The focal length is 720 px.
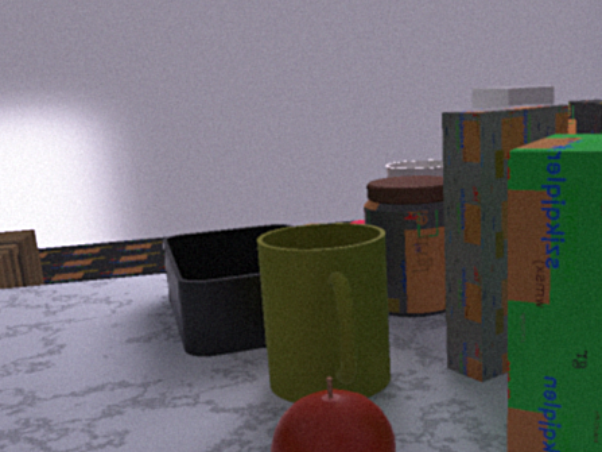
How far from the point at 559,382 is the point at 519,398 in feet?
0.08

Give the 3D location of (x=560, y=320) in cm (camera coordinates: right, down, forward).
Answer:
(13.0, 4.7, 34.7)

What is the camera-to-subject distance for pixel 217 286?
57.0cm

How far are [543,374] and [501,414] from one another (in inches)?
3.58

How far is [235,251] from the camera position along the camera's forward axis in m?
0.78

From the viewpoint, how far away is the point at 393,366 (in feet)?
1.73

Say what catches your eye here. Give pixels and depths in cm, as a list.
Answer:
- mug (314, 309): 46.0 cm
- box (578, 301): 34.0 cm

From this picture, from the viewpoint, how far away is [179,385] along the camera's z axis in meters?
0.53

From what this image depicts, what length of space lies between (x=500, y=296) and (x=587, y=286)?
149 mm

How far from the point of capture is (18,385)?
1.815 feet

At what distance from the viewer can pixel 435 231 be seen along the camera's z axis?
61.5 centimetres

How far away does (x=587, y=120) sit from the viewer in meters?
0.82

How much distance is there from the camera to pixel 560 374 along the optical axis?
1.154 feet

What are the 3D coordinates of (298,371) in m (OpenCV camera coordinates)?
(-0.002, 0.096, 0.474)
